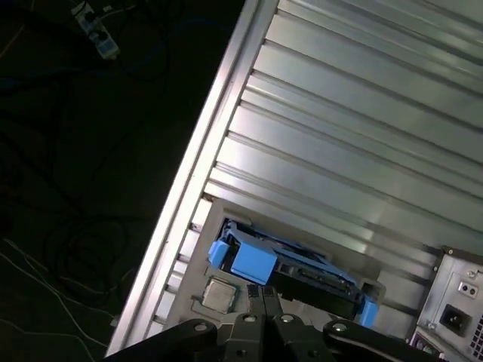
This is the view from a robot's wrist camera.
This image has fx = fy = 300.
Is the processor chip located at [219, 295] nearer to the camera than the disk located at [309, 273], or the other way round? The disk.
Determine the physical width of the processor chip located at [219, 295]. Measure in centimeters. 3.4 cm.
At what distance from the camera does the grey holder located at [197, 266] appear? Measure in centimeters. 34.8 cm.
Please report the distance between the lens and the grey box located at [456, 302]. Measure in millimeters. 330 mm.
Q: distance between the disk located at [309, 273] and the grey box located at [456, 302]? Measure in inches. 9.4 in.
